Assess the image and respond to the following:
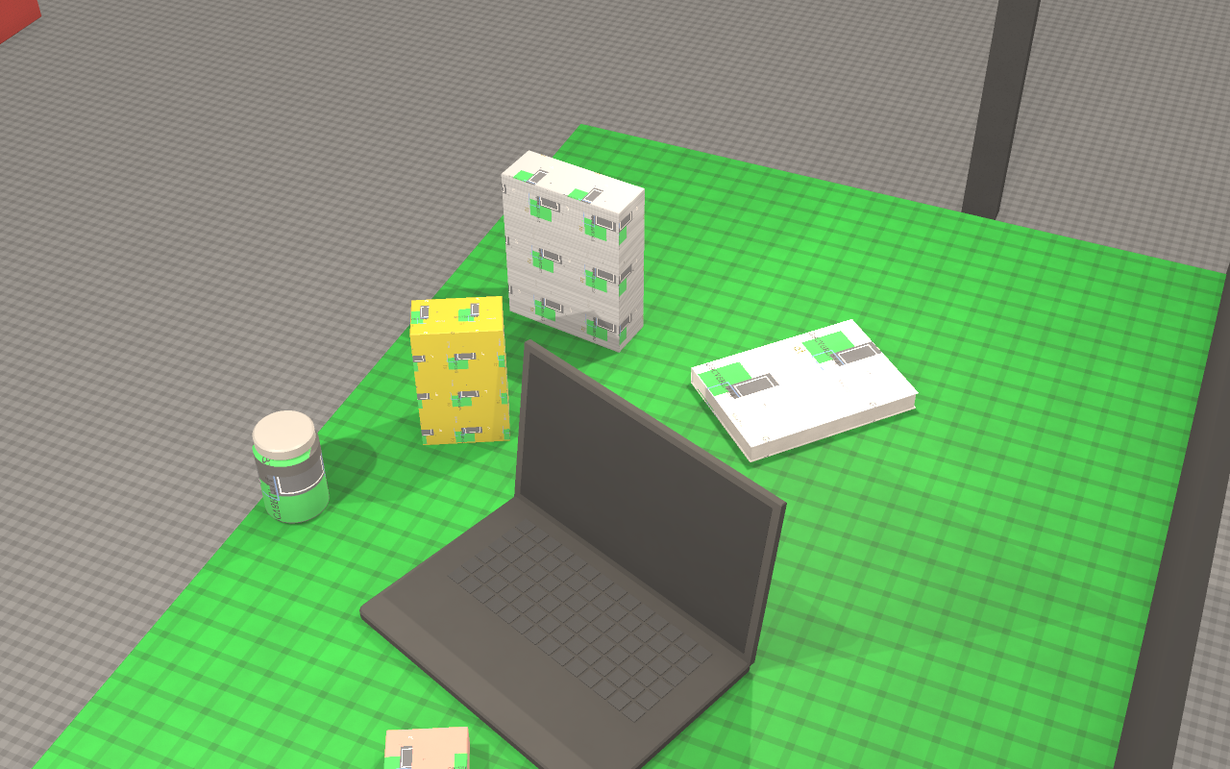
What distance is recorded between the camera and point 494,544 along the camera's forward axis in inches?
62.85

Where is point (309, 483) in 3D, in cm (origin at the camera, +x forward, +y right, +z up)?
(160.5, -32.1, -10.5)

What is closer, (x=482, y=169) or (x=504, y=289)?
(x=504, y=289)

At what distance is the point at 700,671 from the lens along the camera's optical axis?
147.3cm

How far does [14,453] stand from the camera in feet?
9.543

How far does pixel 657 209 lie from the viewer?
2074 millimetres

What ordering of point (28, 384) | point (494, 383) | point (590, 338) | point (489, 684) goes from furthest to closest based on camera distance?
1. point (28, 384)
2. point (590, 338)
3. point (494, 383)
4. point (489, 684)

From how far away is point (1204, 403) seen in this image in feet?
5.322

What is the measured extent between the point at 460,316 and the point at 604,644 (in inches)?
15.39

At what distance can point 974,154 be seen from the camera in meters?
3.370

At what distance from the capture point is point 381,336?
10.383ft

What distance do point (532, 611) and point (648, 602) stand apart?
116 mm

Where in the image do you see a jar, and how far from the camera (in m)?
(290,466), 1.576 m

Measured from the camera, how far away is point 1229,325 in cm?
157.6

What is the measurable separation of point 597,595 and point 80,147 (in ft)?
8.653

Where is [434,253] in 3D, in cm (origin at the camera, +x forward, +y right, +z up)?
(338.2, -39.9, 29.1)

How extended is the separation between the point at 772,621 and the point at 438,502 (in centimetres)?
38.8

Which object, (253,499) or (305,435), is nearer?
(305,435)

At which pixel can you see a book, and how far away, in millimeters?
[802,389], 1761 millimeters
